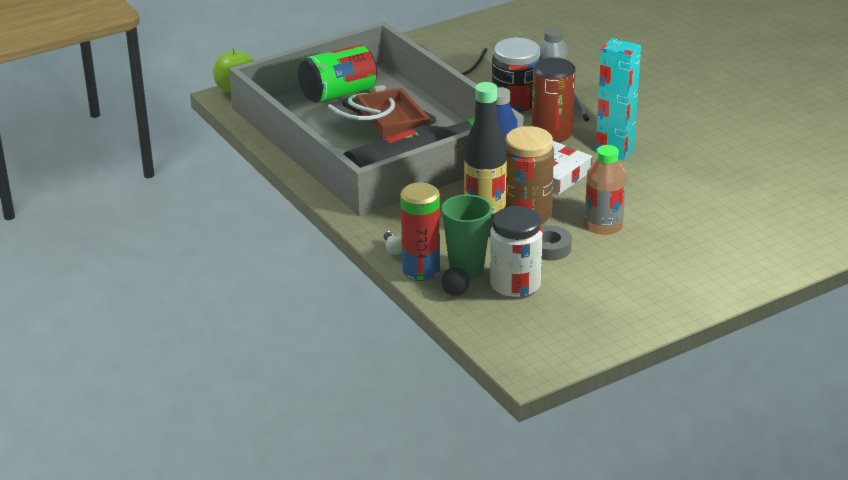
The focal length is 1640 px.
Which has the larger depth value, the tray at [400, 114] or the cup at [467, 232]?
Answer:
tray
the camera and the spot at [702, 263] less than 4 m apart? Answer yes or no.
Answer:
Yes
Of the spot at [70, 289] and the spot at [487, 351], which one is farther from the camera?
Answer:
spot at [70, 289]
